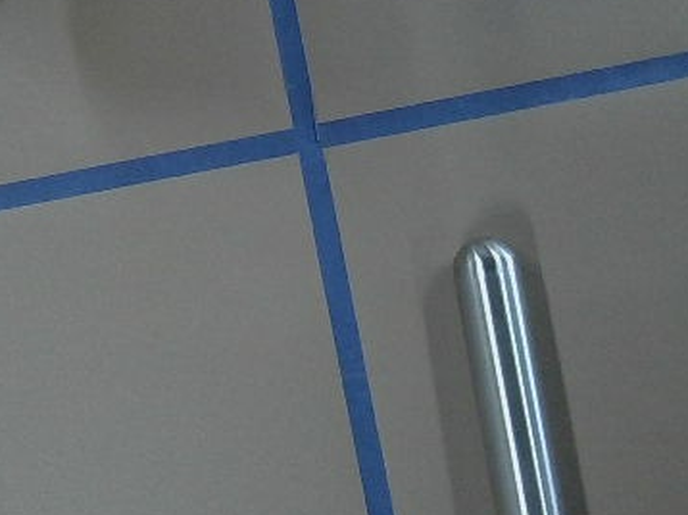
1. Distance, the point at x=435, y=462 to the point at x=166, y=331 (inches)? Digits only.
4.5
2. Where along the depth axis is the point at x=100, y=266, counting from the camera (inches)? Digits only.
13.3
3. Report the depth value at the point at x=435, y=462. Report lengths in inches. Digits only.
13.6
4. Range to the point at x=54, y=412 (inches)? Digits only.
13.3
